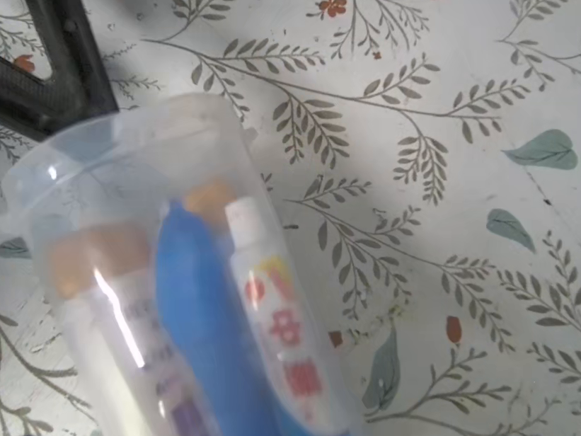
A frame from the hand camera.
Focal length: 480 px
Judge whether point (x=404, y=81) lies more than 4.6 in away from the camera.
Yes
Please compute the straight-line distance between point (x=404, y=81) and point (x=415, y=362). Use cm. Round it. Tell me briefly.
As the crow flies, point (x=404, y=81) to point (x=415, y=362) is 12 cm.
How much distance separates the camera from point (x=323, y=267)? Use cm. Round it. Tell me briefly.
From where the picture was taken, point (x=323, y=267) is about 20 cm away.
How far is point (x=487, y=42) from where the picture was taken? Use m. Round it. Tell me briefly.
Seen from the camera, point (x=487, y=42) lies at a depth of 0.23 m.
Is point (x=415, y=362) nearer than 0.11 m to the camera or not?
No
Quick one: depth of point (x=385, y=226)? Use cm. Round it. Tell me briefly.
The camera sees point (x=385, y=226) at a depth of 21 cm.
